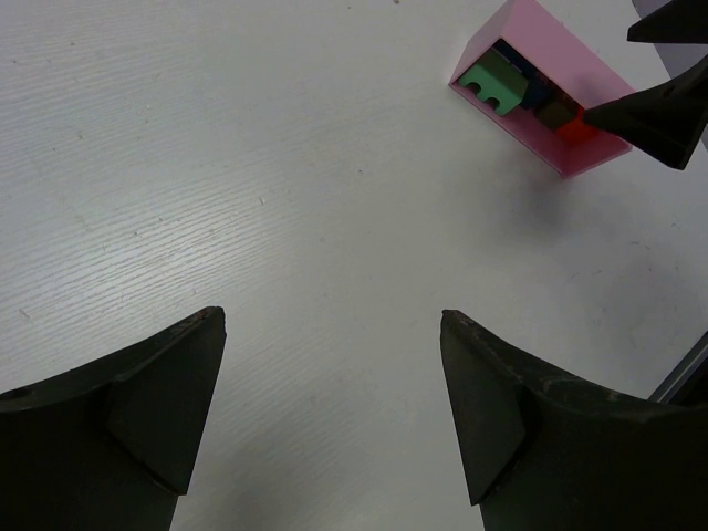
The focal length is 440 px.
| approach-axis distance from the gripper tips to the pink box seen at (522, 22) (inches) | 12.6 |
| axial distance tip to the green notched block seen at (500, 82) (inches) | 12.3 |
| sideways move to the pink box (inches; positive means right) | +6.1 |
